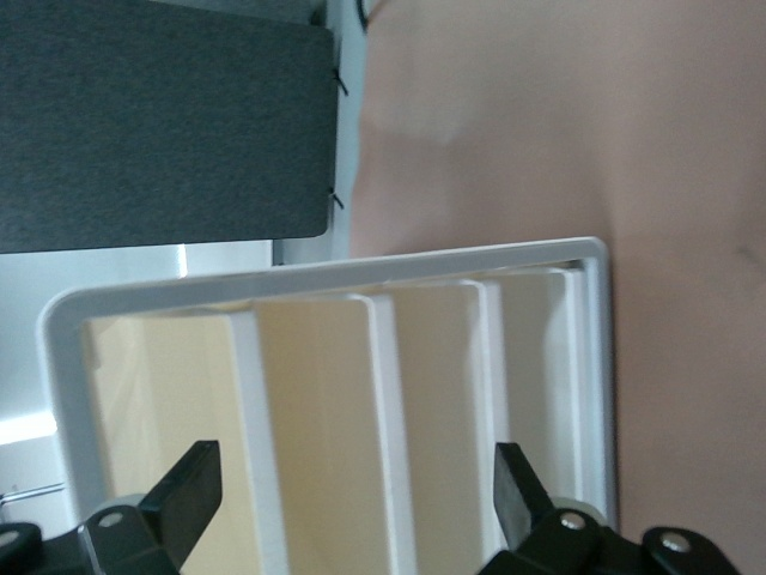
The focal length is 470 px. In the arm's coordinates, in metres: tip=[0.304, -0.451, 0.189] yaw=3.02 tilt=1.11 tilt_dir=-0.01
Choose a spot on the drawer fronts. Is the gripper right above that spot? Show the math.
Drawer fronts: pixel (356, 484)
Spot straight below the gripper: (692, 370)
Error right in the picture ~ -0.059 m
Error up in the picture ~ -0.047 m
Picture right, in the arm's axes = (cos(yaw), sin(yaw)) = (cos(3.02), sin(3.02)) = (-0.993, 0.121)
Picture up, in the arm's axes = (-sin(yaw), cos(yaw)) = (-0.121, -0.993)
Move = error right * picture right + error up * picture up = -0.059 * (-0.993, 0.121) + (-0.047) * (-0.121, -0.993) = (0.064, 0.040) m
Target = tip + move = (0.304, -0.451) + (0.064, 0.040) = (0.368, -0.411) m
Distance to move = sqrt(0.064**2 + 0.040**2) = 0.075 m
Lined up (within 0.02 m)? 0.075 >= 0.02, so no
